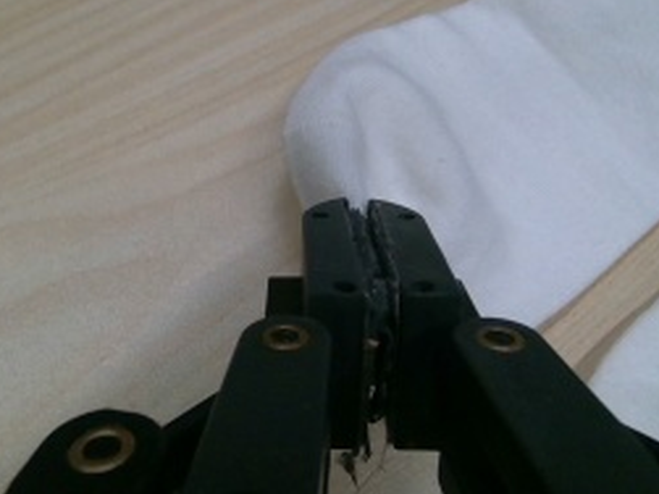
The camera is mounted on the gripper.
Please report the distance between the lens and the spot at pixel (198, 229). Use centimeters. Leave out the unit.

12.8

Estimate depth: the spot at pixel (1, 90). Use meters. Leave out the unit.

0.137

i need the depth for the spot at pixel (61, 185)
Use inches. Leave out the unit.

5.1

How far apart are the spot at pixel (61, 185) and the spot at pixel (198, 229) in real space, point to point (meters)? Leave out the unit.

0.034

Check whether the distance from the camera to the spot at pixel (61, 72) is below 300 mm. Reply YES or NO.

YES

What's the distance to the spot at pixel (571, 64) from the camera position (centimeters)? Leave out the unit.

16.2

